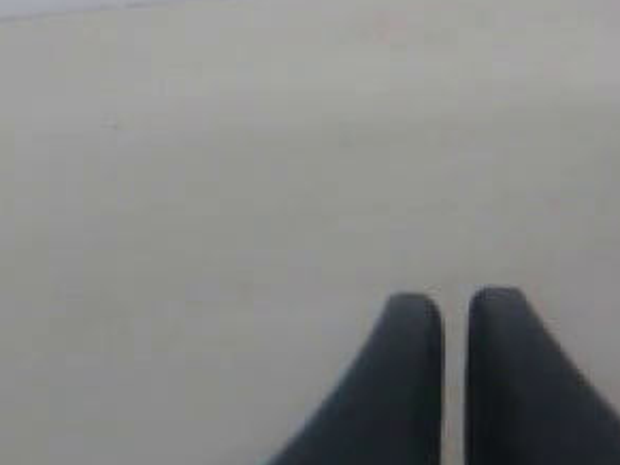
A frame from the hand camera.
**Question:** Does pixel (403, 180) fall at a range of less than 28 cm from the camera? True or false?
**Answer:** False

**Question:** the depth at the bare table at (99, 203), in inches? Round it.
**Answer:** The estimated depth of the bare table at (99, 203) from the camera is 21 in.

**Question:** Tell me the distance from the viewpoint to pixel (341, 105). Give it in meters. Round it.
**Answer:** In this image, the depth of pixel (341, 105) is roughly 0.56 m.

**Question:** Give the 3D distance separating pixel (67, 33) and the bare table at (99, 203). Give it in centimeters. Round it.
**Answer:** The straight-line distance between pixel (67, 33) and the bare table at (99, 203) is 22 cm.

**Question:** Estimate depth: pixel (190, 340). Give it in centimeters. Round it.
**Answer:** The distance between the lens and pixel (190, 340) is 44 cm.

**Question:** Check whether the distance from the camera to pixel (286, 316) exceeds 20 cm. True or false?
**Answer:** True

